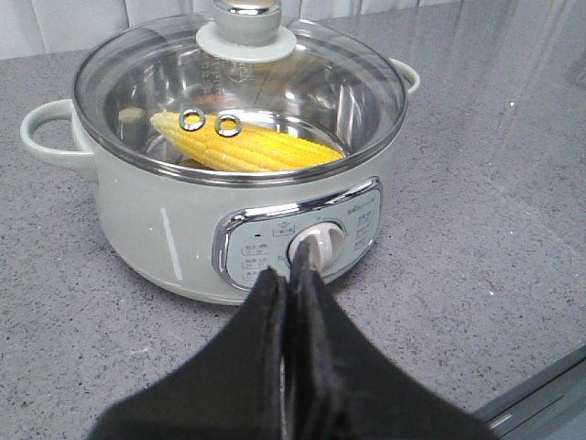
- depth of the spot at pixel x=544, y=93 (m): 0.641
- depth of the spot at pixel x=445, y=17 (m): 0.842
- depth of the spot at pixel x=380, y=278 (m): 0.375
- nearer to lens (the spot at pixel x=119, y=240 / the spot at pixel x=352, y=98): spot at pixel x=119, y=240
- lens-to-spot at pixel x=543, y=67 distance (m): 0.708
